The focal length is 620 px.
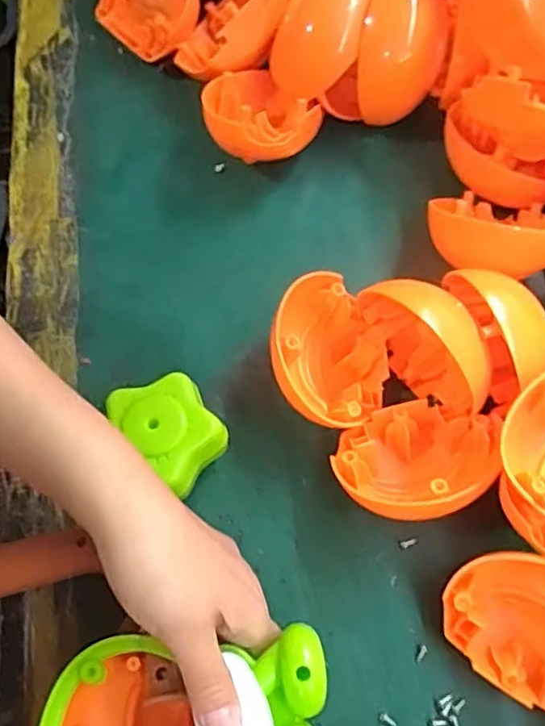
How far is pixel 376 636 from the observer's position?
1.064 feet

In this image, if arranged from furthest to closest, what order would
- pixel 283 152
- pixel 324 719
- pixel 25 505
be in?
pixel 283 152 > pixel 25 505 > pixel 324 719

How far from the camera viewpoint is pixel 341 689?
0.316 meters

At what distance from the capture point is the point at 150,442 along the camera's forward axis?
0.331 meters

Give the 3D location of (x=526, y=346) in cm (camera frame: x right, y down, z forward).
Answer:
(14.0, -0.9, 34.0)

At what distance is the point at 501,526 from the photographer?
0.327 meters

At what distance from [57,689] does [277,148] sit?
327 millimetres

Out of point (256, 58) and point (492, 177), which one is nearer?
point (492, 177)

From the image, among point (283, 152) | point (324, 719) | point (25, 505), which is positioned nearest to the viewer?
point (324, 719)

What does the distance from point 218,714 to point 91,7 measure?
19.25 inches

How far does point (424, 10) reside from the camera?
407mm

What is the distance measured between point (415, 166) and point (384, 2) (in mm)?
98

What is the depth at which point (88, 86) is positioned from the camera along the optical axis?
0.476m

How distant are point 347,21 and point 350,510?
307mm

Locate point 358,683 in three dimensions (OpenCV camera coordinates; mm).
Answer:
(46, 171, 316)

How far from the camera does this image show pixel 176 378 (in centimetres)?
35.1

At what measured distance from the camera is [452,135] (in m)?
0.417

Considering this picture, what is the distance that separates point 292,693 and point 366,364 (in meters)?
0.186

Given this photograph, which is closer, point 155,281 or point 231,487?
point 231,487

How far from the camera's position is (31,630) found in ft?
1.088

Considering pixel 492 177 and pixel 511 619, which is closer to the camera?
pixel 511 619

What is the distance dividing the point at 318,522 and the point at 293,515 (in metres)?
0.015

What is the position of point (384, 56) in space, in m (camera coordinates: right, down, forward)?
(0.073, -0.197, 0.420)
